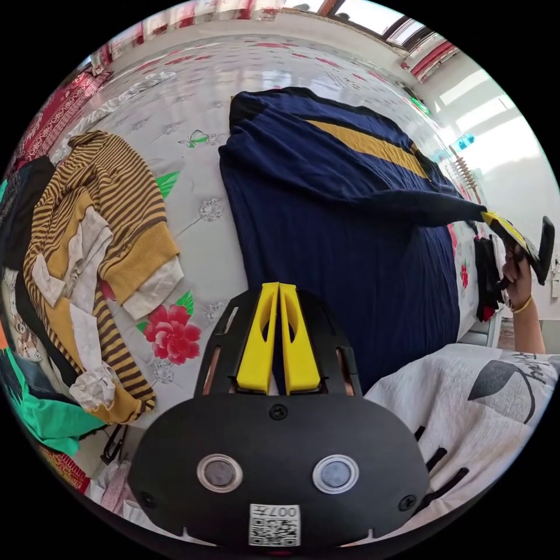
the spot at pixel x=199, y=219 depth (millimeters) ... 167
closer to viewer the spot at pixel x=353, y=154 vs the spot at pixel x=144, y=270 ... spot at pixel x=144, y=270
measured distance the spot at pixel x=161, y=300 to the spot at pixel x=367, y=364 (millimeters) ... 282
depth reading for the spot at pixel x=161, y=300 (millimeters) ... 153
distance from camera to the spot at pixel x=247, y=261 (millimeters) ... 173
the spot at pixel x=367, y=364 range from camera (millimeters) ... 203
